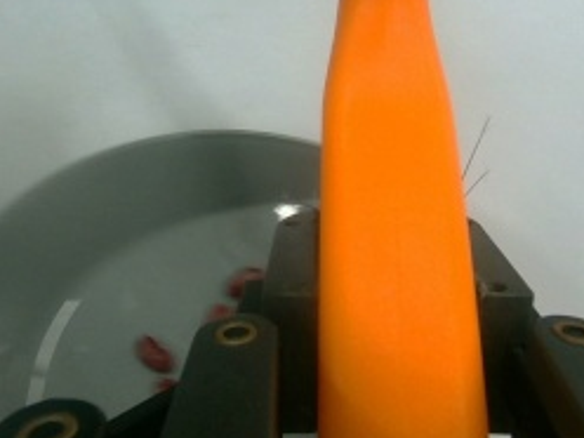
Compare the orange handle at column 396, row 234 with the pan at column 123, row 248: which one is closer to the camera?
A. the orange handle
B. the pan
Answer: A
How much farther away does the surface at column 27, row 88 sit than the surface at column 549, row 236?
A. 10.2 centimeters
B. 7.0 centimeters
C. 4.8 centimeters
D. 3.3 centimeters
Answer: B
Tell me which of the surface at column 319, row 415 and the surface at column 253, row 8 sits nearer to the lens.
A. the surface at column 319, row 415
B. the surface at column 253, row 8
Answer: A
